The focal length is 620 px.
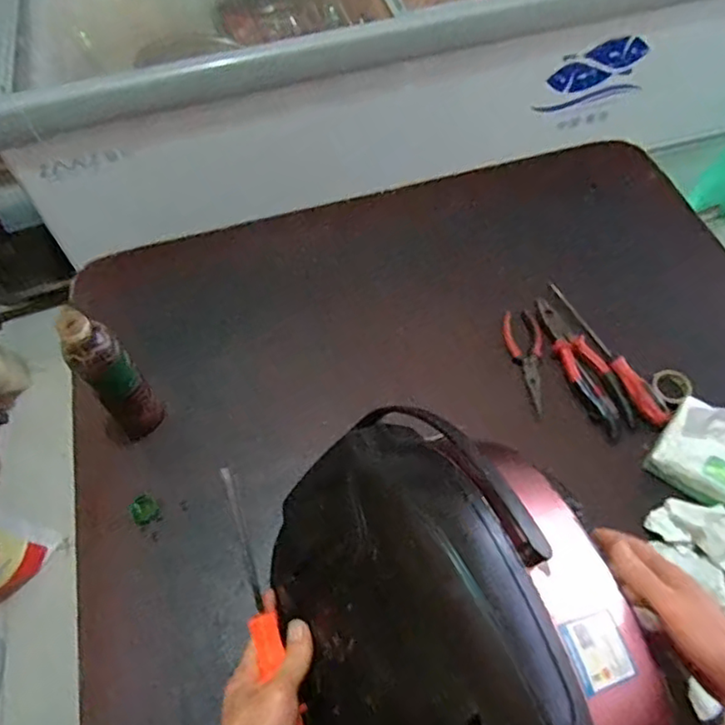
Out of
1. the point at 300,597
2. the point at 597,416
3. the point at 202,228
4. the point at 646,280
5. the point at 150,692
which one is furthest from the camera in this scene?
the point at 202,228

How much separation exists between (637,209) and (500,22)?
73.1 centimetres

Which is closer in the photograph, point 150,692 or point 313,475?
point 313,475

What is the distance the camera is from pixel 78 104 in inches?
46.70

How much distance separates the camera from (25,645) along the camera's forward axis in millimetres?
1384

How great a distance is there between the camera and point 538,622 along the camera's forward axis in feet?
1.333

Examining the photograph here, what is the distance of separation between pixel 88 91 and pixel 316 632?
112.8 cm

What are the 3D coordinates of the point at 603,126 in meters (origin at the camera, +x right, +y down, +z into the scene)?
(0.586, -0.572, 1.499)

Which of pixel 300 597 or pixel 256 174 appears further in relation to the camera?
pixel 256 174

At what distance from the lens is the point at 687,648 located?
0.447m

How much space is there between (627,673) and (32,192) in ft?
4.316

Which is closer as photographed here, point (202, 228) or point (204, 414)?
point (204, 414)

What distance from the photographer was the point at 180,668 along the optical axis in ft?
2.128

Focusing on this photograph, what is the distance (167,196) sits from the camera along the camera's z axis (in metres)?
1.379

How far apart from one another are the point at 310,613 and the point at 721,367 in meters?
0.654

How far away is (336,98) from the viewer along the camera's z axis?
56.49 inches

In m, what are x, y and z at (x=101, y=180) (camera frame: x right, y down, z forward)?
(-0.546, -0.381, 1.292)

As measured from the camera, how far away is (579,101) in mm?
1424

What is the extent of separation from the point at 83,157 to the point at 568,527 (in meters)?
1.176

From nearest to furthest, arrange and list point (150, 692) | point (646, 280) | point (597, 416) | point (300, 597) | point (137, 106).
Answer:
point (300, 597)
point (150, 692)
point (597, 416)
point (646, 280)
point (137, 106)

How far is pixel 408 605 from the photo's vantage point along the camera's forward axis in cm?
42.8

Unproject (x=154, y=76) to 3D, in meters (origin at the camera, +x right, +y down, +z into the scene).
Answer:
(-0.422, -0.581, 1.253)

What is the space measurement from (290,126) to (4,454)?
113.5 cm
